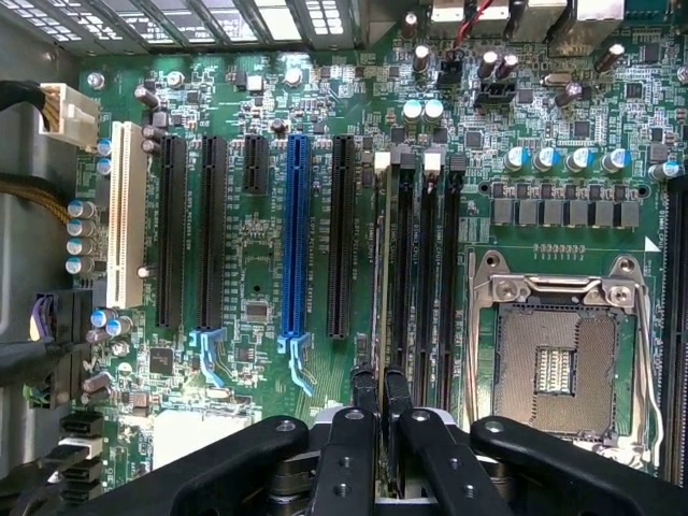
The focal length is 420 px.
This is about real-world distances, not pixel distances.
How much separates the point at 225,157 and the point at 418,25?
10.7cm

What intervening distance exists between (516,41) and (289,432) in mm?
186

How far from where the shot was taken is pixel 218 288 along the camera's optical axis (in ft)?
0.656

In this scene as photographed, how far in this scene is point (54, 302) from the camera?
0.616 feet

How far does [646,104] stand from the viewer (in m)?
0.180

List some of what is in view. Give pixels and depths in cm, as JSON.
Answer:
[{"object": "open processor socket", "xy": [558, 360], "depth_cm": 18.3}]

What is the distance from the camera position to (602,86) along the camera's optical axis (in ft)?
0.598

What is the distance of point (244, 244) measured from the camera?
201 mm

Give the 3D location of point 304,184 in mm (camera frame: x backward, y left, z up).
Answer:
(-192, 17, 36)

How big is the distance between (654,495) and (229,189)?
0.185 meters

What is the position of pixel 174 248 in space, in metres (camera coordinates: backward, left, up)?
(-0.199, 0.080, 0.007)

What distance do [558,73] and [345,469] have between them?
185mm

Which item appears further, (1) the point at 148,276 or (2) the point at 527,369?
(1) the point at 148,276

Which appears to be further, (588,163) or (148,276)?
(148,276)

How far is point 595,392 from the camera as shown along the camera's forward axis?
0.595 ft

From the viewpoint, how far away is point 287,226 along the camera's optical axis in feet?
0.632

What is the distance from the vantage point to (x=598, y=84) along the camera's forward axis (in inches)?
7.18

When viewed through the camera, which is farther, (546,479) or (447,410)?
(447,410)
